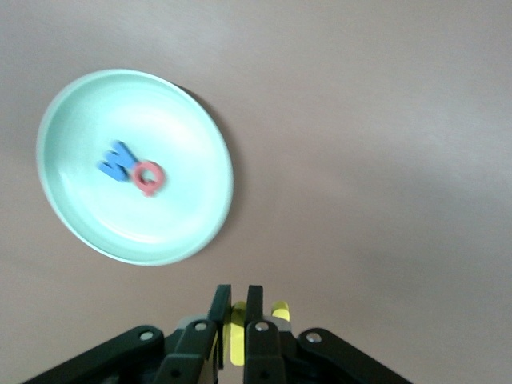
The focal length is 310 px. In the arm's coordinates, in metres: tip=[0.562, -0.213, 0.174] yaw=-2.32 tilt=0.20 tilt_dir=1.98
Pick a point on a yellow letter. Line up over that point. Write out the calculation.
Yellow letter: pixel (237, 333)
Where the gripper would land: (262, 208)
Offset right in the picture ~ 0.002 m
Offset up in the picture ~ 0.002 m
Picture right, in the arm's axes = (cos(yaw), sin(yaw)) = (cos(-2.32), sin(-2.32)) = (-0.681, -0.732)
Picture up, in the arm's axes = (-sin(yaw), cos(yaw)) = (0.732, -0.681)
Move = offset right * picture right + offset up * picture up = 0.002 * (-0.681, -0.732) + 0.002 * (0.732, -0.681) = (0.000, -0.003) m
Target = tip + move = (0.562, -0.213) + (0.000, -0.003) = (0.562, -0.216) m
Length of the move = sqrt(0.000**2 + (-0.003)**2) = 0.003 m
Lined up to begin with (within 0.02 m)? 0.003 < 0.02, so yes
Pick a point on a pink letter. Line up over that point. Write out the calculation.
Pink letter: pixel (148, 177)
Where the gripper would land: (262, 208)
Offset right in the picture ~ -0.121 m
Offset up in the picture ~ 0.036 m
Picture right, in the arm's axes = (cos(yaw), sin(yaw)) = (cos(-2.32), sin(-2.32)) = (-0.681, -0.732)
Picture up, in the arm's axes = (-sin(yaw), cos(yaw)) = (0.732, -0.681)
Move = offset right * picture right + offset up * picture up = -0.121 * (-0.681, -0.732) + 0.036 * (0.732, -0.681) = (0.109, 0.064) m
Target = tip + move = (0.562, -0.213) + (0.109, 0.064) = (0.671, -0.149) m
Length of the move = sqrt(0.109**2 + 0.064**2) = 0.126 m
Lined up to begin with (within 0.02 m)? 0.126 >= 0.02, so no
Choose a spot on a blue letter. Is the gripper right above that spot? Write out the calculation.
Blue letter: pixel (114, 160)
Where the gripper would land: (262, 208)
Offset right in the picture ~ -0.153 m
Offset up in the picture ~ 0.056 m
Picture right, in the arm's axes = (cos(yaw), sin(yaw)) = (cos(-2.32), sin(-2.32)) = (-0.681, -0.732)
Picture up, in the arm's axes = (-sin(yaw), cos(yaw)) = (0.732, -0.681)
Move = offset right * picture right + offset up * picture up = -0.153 * (-0.681, -0.732) + 0.056 * (0.732, -0.681) = (0.145, 0.074) m
Target = tip + move = (0.562, -0.213) + (0.145, 0.074) = (0.707, -0.139) m
Length of the move = sqrt(0.145**2 + 0.074**2) = 0.163 m
Lined up (within 0.02 m)? 0.163 >= 0.02, so no
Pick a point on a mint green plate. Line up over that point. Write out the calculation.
Mint green plate: pixel (148, 108)
Where the gripper would land: (262, 208)
Offset right in the picture ~ -0.113 m
Offset up in the picture ~ 0.108 m
Picture right, in the arm's axes = (cos(yaw), sin(yaw)) = (cos(-2.32), sin(-2.32)) = (-0.681, -0.732)
Picture up, in the arm's axes = (-sin(yaw), cos(yaw)) = (0.732, -0.681)
Move = offset right * picture right + offset up * picture up = -0.113 * (-0.681, -0.732) + 0.108 * (0.732, -0.681) = (0.156, 0.009) m
Target = tip + move = (0.562, -0.213) + (0.156, 0.009) = (0.718, -0.204) m
Length of the move = sqrt(0.156**2 + 0.009**2) = 0.156 m
Lined up to begin with (within 0.02 m)? 0.156 >= 0.02, so no
